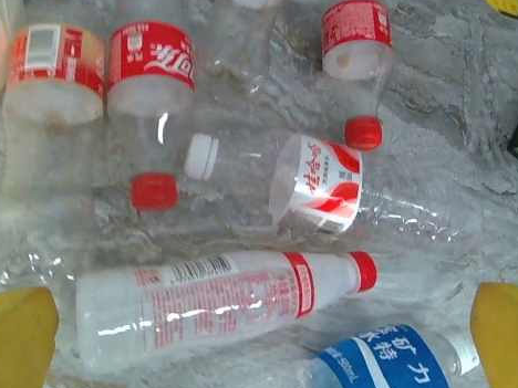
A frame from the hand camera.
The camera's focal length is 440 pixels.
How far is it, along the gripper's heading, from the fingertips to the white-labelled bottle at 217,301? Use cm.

12.1cm.

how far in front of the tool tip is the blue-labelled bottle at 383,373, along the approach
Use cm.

Looks like 10.8cm.

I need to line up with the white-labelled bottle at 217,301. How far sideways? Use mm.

Roughly 25mm left.

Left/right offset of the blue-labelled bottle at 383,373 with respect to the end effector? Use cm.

Close to 7.5cm right.

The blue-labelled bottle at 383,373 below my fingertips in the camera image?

Yes.

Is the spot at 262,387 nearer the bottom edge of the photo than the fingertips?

Yes.

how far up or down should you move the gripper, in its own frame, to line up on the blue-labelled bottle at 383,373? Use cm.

You'd move 16.5cm down.

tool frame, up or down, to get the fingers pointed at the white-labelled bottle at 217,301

It's down.

